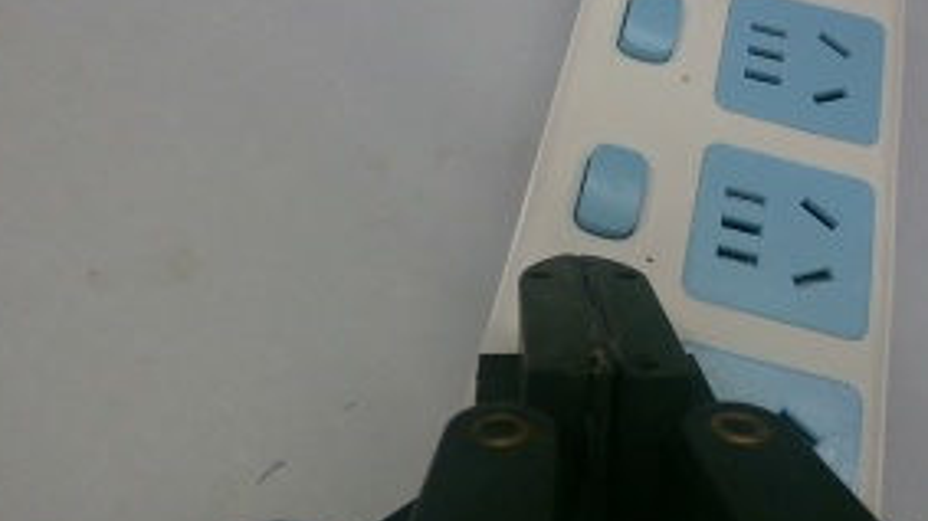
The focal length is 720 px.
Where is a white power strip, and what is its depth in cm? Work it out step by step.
Location: (716, 178)
Opposite edges: (547, 119), (894, 220)
Size in the image = √((894 − 547)² + (220 − 119)²) = 361 px
Physical size ≈ 7.0 cm
Depth = focal length × physical size ÷ size in the image = 720 × 7.0 ÷ 361 = 14.0 cm
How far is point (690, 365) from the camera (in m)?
0.076
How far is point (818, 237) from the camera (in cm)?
13.4
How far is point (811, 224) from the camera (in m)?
0.135
